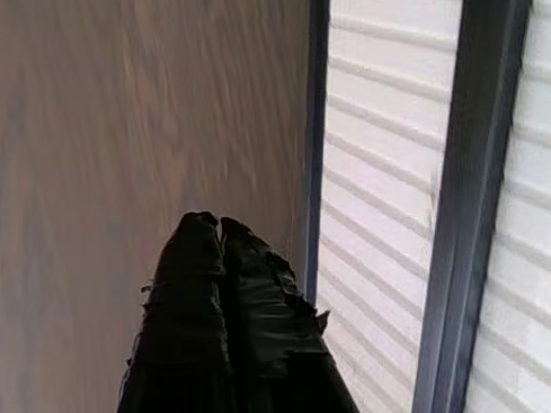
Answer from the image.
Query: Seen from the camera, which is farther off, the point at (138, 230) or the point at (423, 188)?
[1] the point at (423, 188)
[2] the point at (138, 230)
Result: 2
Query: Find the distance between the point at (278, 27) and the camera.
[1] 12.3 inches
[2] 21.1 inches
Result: 2
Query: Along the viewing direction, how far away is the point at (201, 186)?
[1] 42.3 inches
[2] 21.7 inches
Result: 2
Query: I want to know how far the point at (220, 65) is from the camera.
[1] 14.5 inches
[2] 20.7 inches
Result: 2
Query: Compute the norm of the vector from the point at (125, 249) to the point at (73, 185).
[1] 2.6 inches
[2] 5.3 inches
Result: 1
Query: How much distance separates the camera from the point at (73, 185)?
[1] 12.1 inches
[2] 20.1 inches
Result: 2
